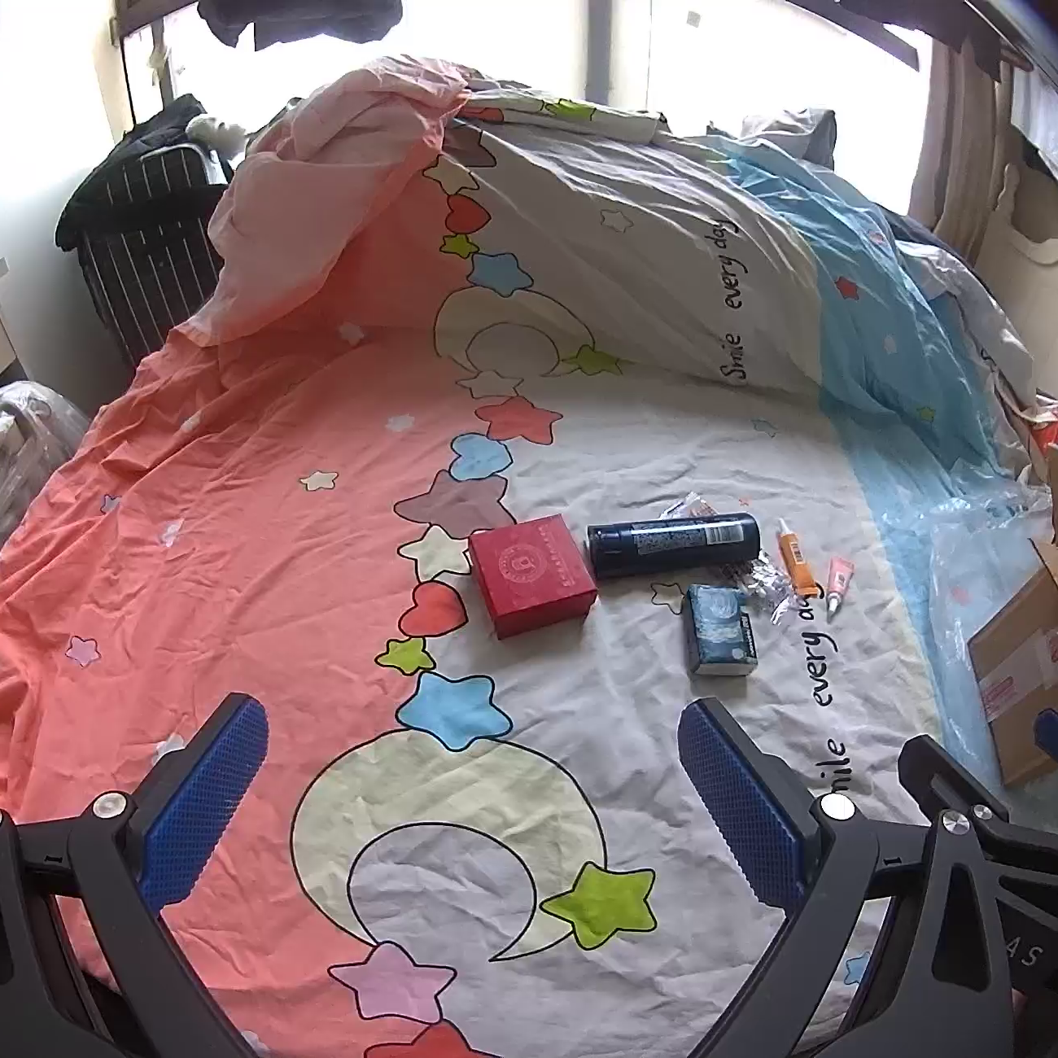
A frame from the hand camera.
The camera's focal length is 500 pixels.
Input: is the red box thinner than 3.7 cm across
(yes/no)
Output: no
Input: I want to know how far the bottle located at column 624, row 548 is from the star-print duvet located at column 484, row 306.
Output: Roughly 33.4 cm in a straight line.
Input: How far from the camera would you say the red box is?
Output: The red box sits about 32.5 cm away.
